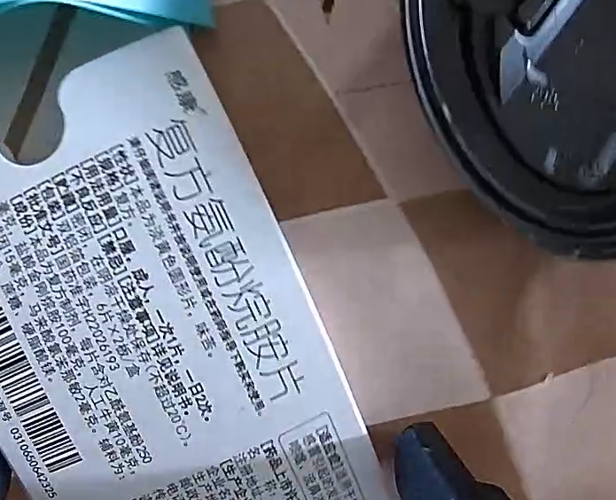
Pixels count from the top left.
Report the depth value at the spot at (368, 139). Give it in cm.
Maybe 12.4 cm.
Ranking the spot at (197, 140) and the spot at (372, 279) by distance from the camera, which comes out farther?
That would be the spot at (372, 279).
Estimate how far from the lens the spot at (271, 51) is. Give it in cm.
Approximately 11.9 cm.
Depth order question: does the spot at (511, 410) come after the spot at (251, 349) going away from the camera?
yes
